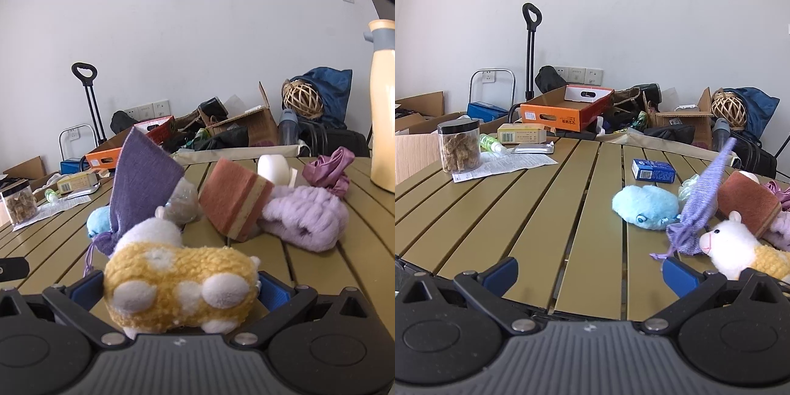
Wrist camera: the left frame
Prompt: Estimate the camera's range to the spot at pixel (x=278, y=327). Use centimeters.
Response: The camera is 6.0 centimeters from the spot at pixel (x=278, y=327).

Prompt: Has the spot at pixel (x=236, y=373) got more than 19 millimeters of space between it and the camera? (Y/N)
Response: Y

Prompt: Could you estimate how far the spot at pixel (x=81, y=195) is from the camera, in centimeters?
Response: Its depth is about 54.0 centimeters.

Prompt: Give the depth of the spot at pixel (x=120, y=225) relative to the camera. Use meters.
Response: 0.216 meters.

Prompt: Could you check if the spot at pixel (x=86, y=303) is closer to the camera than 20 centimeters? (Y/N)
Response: Y

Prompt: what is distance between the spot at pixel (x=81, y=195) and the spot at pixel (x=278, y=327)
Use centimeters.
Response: Somewhere around 58.3 centimeters.

